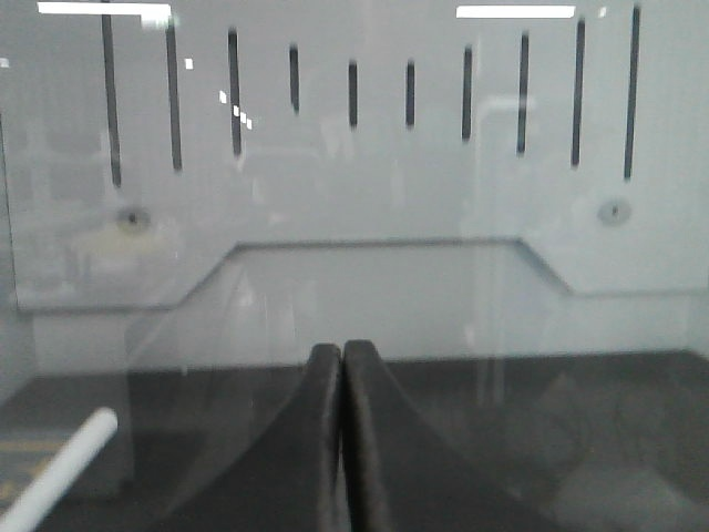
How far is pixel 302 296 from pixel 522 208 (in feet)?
1.386

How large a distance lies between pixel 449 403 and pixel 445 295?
22.7cm

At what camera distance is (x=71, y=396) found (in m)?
0.885

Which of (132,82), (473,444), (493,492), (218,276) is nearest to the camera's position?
(493,492)

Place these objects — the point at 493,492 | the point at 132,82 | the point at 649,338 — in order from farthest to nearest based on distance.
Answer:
the point at 649,338, the point at 132,82, the point at 493,492

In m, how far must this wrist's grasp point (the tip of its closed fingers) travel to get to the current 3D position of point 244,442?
0.671

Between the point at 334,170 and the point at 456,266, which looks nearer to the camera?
the point at 334,170

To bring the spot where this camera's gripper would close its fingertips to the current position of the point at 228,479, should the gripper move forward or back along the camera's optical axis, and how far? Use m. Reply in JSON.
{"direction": "back", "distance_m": 0.052}

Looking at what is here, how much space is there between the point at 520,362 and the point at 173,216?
67.2cm

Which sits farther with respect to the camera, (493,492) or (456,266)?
(456,266)

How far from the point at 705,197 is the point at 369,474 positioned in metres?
1.134

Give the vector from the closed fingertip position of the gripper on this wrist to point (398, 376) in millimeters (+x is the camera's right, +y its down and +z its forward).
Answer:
(100, 204, 823)

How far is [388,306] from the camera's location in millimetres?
1004

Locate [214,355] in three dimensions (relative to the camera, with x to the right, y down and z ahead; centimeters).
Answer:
(-23.1, 20.9, 99.8)

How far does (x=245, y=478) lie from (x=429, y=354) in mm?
994

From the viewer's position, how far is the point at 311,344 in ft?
3.303

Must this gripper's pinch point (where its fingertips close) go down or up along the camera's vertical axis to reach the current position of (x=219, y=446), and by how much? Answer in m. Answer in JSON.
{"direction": "down", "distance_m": 0.242}

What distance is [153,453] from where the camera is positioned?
27.95 inches

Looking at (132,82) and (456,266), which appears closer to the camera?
(132,82)

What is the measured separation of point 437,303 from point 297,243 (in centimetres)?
28.2

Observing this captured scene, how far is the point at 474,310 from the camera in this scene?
1018mm

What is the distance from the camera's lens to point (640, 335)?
1054 mm

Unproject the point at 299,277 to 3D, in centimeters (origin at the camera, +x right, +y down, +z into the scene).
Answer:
(-7.4, 6.6, 98.1)

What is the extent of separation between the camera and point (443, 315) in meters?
1.015

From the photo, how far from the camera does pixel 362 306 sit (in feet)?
3.282

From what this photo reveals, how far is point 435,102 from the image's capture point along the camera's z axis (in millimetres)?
936

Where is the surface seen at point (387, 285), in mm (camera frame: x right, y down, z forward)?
(85, 81, 995)
